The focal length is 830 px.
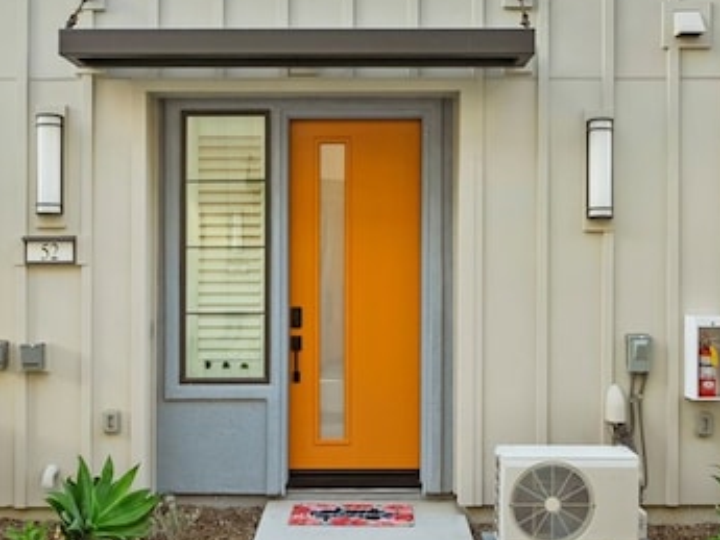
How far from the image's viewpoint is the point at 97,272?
18.1ft

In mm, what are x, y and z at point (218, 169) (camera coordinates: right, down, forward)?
(-1008, -709, 5866)

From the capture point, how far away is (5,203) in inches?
217

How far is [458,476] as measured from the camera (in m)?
5.49

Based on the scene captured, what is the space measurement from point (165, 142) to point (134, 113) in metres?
0.36

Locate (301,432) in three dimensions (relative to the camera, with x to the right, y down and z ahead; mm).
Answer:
(-418, 1160, 5880)

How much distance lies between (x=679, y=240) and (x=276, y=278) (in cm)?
273

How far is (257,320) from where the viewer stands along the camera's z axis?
5.84 meters

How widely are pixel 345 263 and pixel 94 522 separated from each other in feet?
7.77

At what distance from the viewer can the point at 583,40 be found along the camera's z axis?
5551 millimetres

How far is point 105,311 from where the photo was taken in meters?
5.52

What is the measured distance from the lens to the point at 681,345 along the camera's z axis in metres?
5.51

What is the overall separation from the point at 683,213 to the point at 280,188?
2.72 meters

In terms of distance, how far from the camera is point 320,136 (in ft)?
19.4

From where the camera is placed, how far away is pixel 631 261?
552 cm

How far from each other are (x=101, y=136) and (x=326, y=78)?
1561 millimetres

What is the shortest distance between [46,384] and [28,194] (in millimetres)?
1278

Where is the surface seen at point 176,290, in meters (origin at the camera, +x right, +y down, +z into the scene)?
(-1.30, 0.15, 5.82)
